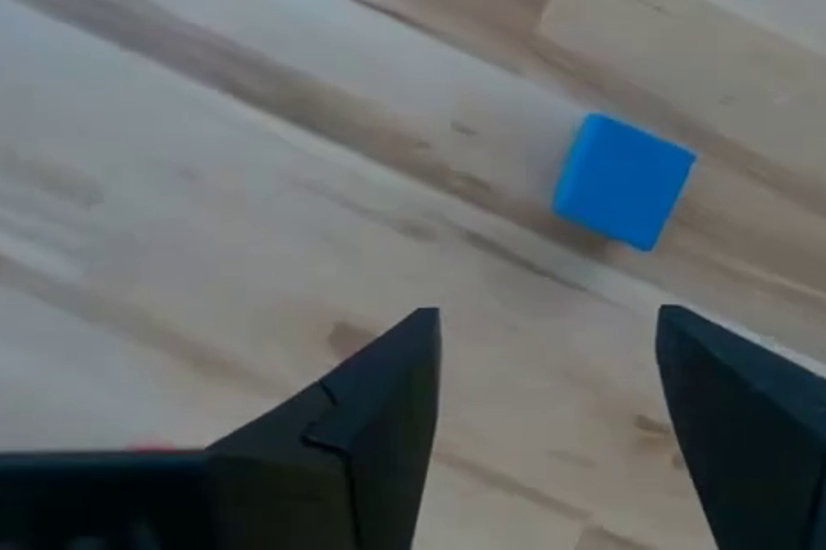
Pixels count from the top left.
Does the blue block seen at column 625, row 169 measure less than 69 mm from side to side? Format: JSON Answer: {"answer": true}
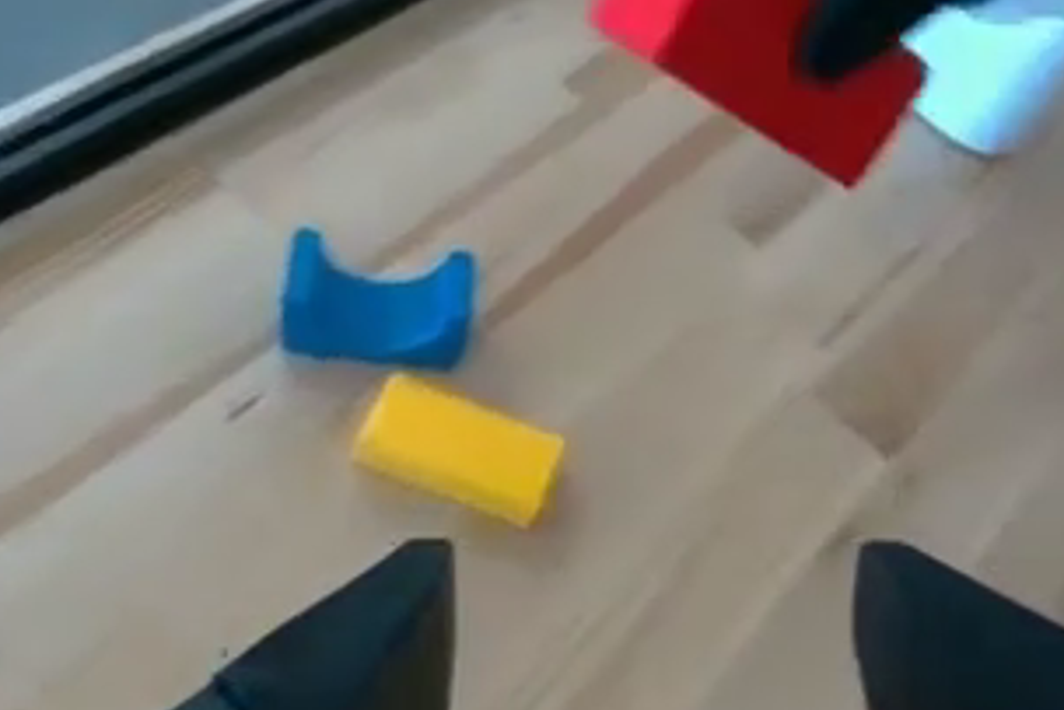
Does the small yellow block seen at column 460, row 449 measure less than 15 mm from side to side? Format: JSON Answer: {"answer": false}
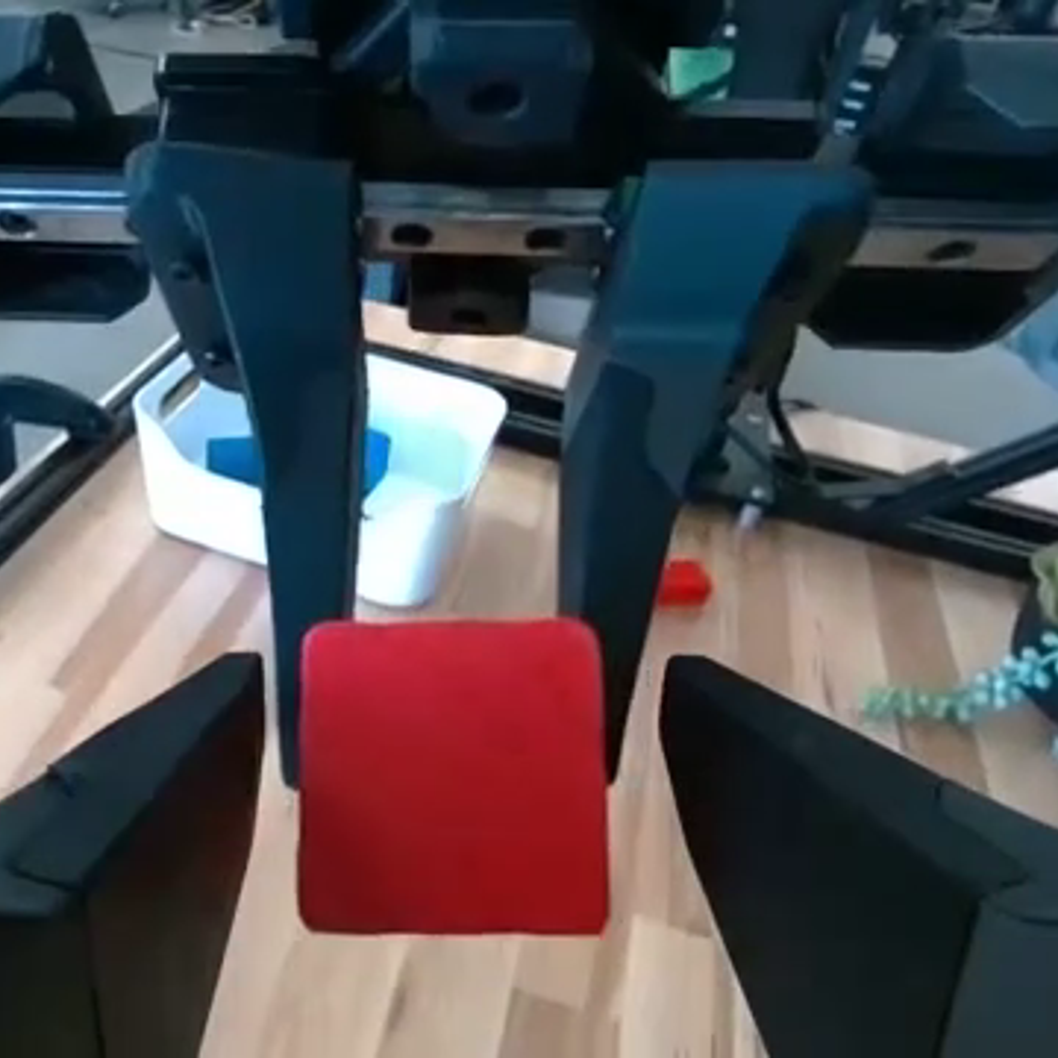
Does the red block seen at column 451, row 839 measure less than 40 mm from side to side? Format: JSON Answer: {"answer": true}
